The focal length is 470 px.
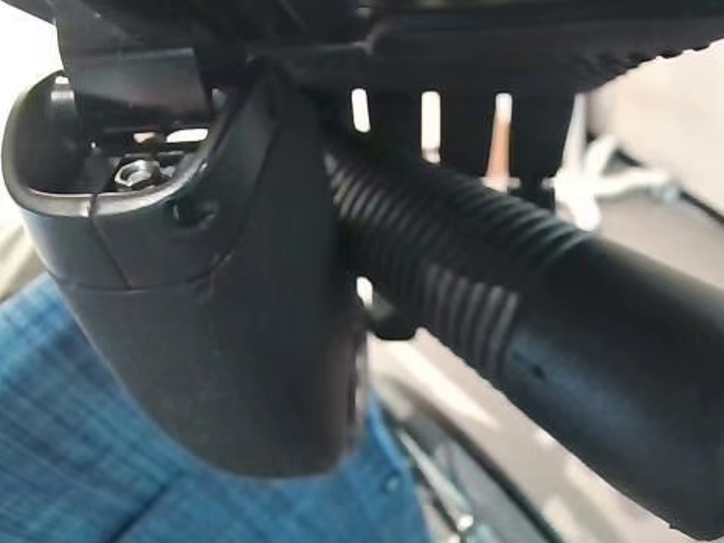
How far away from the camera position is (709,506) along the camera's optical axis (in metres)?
0.059

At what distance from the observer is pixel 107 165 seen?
2.56 inches

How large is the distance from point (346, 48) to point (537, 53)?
0.085ft

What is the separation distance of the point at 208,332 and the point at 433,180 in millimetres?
46

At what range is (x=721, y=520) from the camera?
5.9cm

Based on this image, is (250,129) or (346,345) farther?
(346,345)

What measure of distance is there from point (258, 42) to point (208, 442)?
0.065 metres

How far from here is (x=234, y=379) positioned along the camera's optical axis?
0.248 feet

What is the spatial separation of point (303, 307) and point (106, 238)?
2.9 cm

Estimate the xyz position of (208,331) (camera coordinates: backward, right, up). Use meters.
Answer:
(-0.070, -0.022, -0.008)

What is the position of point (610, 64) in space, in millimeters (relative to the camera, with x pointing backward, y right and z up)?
(-65, 37, 31)

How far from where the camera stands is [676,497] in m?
0.061

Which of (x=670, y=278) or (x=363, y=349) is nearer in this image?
(x=670, y=278)

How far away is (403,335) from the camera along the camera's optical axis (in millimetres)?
107

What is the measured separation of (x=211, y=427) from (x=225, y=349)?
0.71 inches

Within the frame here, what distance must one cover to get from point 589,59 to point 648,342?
0.135ft

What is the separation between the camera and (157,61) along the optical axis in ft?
0.199

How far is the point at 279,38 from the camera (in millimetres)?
62

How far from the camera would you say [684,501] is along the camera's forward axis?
0.060m

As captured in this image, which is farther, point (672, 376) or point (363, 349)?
point (363, 349)

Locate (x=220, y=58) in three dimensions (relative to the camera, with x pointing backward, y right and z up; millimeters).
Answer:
(-62, -18, 28)
